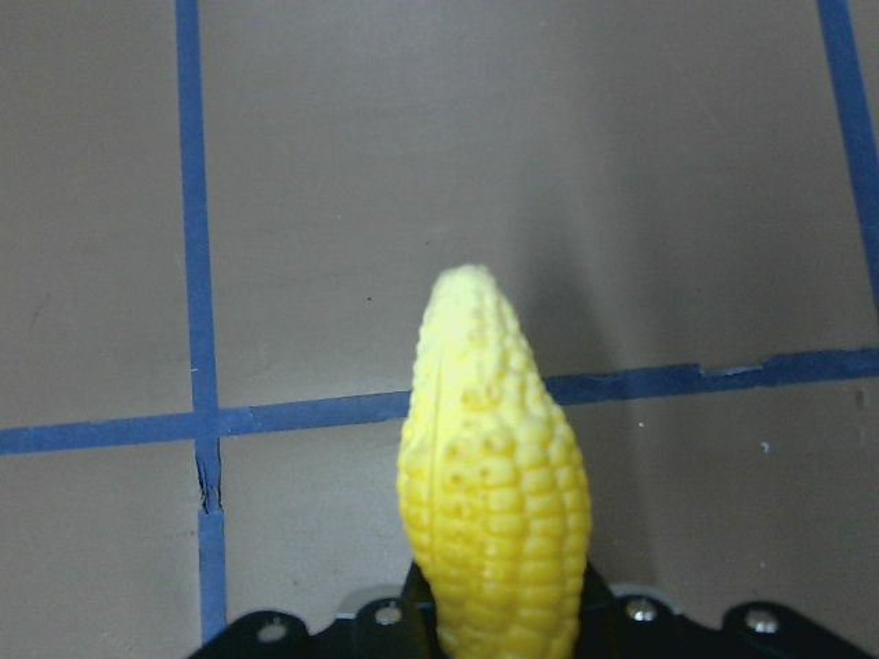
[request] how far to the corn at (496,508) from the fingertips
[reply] About 0.042 m straight-line.
